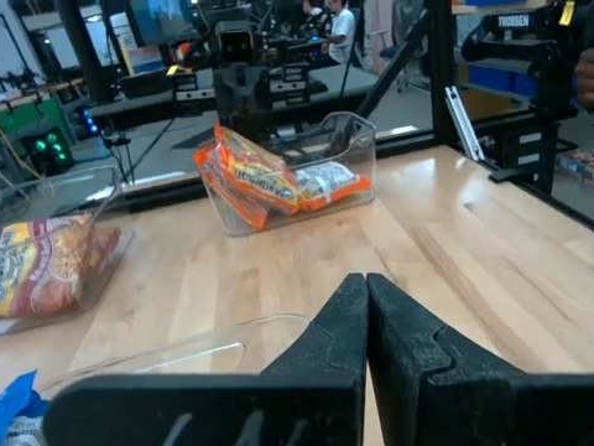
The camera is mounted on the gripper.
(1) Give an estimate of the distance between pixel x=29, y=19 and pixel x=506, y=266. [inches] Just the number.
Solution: 217.6
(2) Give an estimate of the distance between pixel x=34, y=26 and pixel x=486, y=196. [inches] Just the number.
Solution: 211.8
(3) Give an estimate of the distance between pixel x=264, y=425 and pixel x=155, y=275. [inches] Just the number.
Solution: 20.7
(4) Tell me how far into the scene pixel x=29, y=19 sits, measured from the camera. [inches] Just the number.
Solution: 176.2
